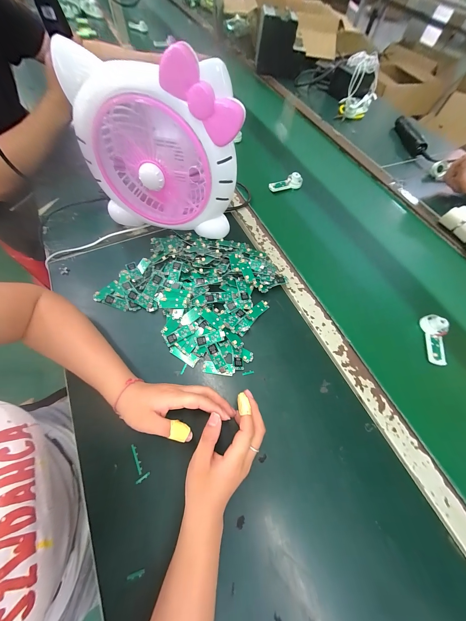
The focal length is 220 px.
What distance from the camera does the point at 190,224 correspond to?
1.424 feet

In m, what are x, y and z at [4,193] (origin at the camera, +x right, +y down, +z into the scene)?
(-0.557, -0.285, 0.525)

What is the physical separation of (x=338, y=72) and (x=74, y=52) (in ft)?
3.23

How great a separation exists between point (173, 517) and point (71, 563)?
7.80 inches

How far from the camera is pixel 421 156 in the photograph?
2.278ft

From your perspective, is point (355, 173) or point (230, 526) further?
point (355, 173)

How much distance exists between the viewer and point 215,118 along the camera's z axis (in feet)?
0.96

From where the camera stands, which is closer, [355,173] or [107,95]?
[107,95]

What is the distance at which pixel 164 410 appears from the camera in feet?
0.88

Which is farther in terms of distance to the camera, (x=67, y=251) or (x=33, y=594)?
(x=67, y=251)

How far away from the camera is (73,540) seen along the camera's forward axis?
1.050 feet

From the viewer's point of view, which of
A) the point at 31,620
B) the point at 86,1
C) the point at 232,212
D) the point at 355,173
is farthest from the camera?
the point at 86,1

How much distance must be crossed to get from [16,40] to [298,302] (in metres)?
0.91

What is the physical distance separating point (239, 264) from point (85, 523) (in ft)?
1.61

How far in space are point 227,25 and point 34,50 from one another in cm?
114.8

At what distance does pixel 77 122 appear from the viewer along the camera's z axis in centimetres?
32.7

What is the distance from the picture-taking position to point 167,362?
354mm

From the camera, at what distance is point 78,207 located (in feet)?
1.60

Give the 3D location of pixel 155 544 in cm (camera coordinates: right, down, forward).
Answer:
(-9.3, 28.2, 25.9)

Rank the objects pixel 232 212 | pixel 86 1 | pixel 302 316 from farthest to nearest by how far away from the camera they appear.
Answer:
pixel 86 1, pixel 232 212, pixel 302 316

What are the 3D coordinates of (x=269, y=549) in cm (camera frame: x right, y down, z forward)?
(8.7, 56.1, 50.6)

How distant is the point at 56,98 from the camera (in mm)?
510

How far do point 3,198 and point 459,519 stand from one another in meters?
1.05
